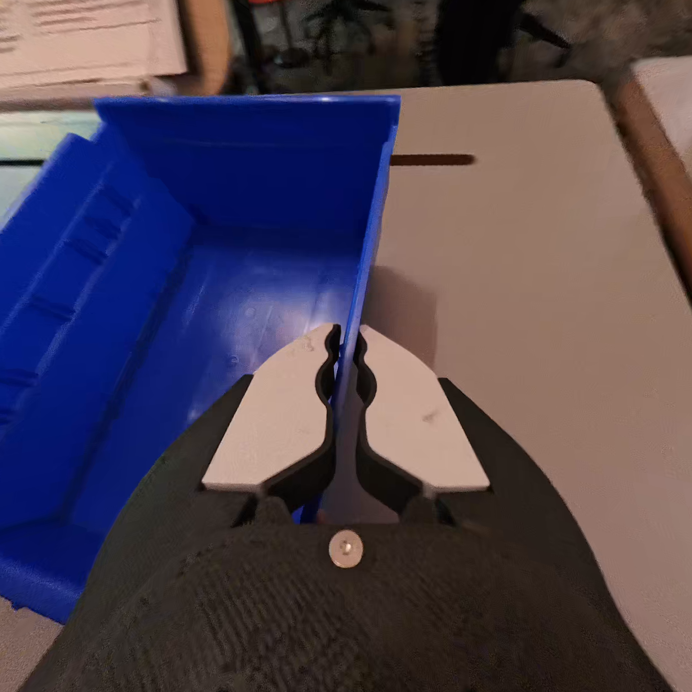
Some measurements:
Measured from the camera, the beige table at pixel <524, 262> is 26cm away.
Checking the spot at pixel <266, 54> against the spot at pixel <72, 0>, the farther from the camera turns out to be the spot at pixel <266, 54>.
Along the camera's viewing axis, the empty blue bin at pixel <262, 168> is 22cm out.
Of the spot at pixel <363, 9> and the spot at pixel <109, 400>, the more remote from the camera is the spot at pixel <363, 9>.
Of the spot at pixel <622, 354> and the spot at pixel <284, 14>, the one sitting further away is the spot at pixel <284, 14>.
The Euclidean distance from the empty blue bin at pixel <262, 168> to the beige table at pixel <524, 262> measures 23cm.
